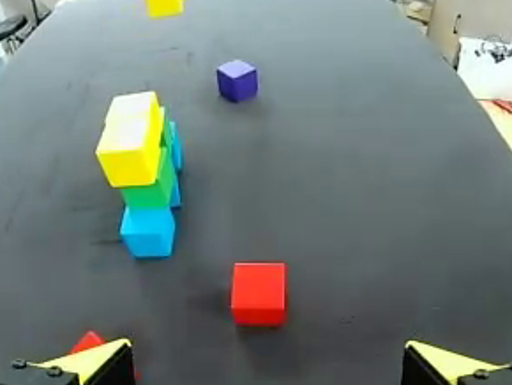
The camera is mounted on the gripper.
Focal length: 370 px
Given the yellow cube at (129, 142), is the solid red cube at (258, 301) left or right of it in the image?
Right.
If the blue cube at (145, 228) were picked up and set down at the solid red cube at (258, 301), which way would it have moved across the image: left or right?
Right.
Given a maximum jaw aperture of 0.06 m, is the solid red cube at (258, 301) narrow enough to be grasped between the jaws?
Yes.
